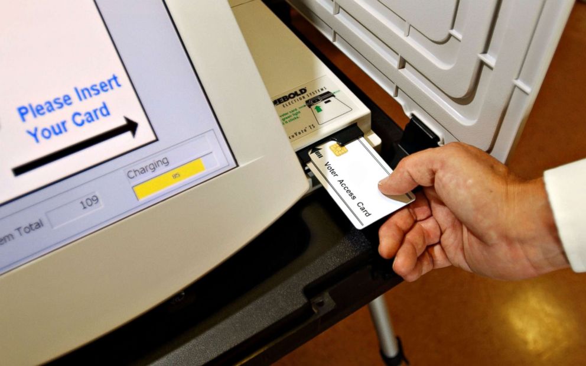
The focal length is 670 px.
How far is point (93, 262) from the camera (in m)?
0.428
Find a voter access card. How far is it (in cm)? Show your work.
Pixel: (355, 181)
Edge pixels: (319, 145), (390, 213)
Size in pixels = sqrt((390 - 319)**2 + (213 - 145)**2) = 98 px
Real size ~ 7.3 cm
Distance from the camera = focal length * real size / size in pixels = 670 * 7.3 / 98 = 49.9 cm
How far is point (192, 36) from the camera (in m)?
0.436
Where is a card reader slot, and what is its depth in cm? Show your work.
Pixel: (334, 137)
Edge pixels: (297, 156), (360, 129)
Size in pixels = sqrt((360 - 297)**2 + (156 - 129)**2) = 69 px
Real size ~ 5.3 cm
Distance from the camera = focal length * real size / size in pixels = 670 * 5.3 / 69 = 51.5 cm
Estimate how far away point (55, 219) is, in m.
0.418
